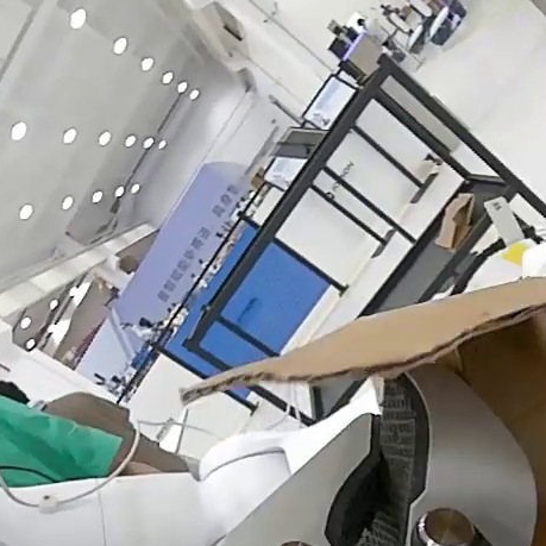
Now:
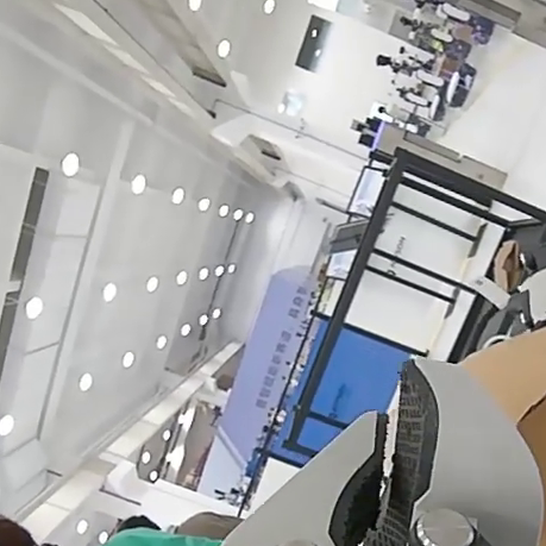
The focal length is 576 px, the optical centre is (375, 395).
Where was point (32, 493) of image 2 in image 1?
out of view
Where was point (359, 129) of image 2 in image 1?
[336, 32]
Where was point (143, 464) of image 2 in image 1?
[21, 329]
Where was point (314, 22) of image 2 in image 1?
out of view
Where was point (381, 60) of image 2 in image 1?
out of view
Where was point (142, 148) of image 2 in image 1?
out of view
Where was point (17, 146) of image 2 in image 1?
out of view
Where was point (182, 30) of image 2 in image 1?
out of view
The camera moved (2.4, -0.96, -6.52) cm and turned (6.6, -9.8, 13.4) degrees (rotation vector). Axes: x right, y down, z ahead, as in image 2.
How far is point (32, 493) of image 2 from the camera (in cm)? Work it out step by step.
In image 1: out of view, so can't triangulate
Depth by eye ≈ 510.1 cm
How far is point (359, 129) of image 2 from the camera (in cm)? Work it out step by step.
In image 1: (336, 32)
Lens distortion: too large to triangulate
Depth by eye ≈ 557.2 cm
